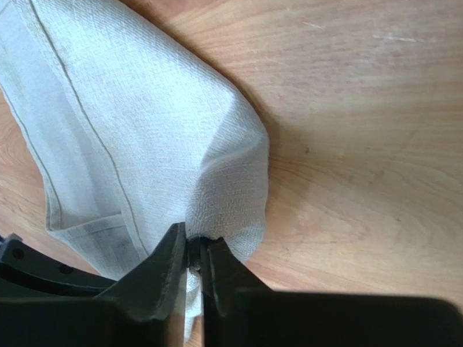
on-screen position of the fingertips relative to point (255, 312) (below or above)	above
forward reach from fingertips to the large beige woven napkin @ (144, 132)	7.4 centimeters
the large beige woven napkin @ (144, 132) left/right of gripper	left
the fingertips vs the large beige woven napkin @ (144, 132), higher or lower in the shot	lower
